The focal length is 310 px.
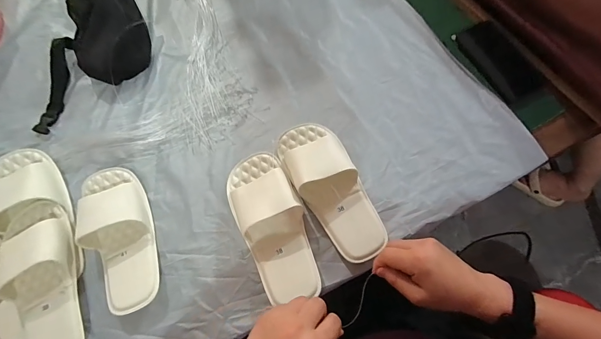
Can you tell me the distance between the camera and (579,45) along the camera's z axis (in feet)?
1.493

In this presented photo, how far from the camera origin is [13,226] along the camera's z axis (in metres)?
0.482

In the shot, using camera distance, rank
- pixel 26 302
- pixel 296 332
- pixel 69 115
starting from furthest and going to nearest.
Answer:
pixel 69 115 > pixel 26 302 > pixel 296 332

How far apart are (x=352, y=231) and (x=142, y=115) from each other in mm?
427

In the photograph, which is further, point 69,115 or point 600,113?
point 69,115

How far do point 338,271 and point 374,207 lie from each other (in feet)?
0.359

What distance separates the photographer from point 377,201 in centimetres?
49.0

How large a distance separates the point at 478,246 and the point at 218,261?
38.25 inches

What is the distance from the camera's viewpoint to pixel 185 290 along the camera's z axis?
1.509 ft

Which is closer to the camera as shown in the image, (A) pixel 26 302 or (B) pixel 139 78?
(A) pixel 26 302

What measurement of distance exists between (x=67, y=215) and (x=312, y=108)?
1.434 ft

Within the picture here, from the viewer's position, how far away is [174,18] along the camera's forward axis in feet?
2.093

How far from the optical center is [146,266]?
0.461 meters

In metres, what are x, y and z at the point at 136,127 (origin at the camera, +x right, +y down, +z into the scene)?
(-0.295, -0.075, 0.558)

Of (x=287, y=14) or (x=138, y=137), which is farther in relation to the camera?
(x=287, y=14)

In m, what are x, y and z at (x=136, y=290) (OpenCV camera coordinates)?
(-0.236, 0.174, 0.445)

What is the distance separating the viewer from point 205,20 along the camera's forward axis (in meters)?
0.632

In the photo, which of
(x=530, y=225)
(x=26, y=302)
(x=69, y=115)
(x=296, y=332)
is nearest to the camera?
(x=296, y=332)

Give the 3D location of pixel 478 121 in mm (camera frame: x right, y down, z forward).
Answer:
(298, -80, 517)

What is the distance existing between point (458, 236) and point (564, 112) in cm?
65.9

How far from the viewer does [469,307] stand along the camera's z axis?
13.23 inches

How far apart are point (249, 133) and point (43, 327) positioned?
408mm

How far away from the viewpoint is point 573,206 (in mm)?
1106
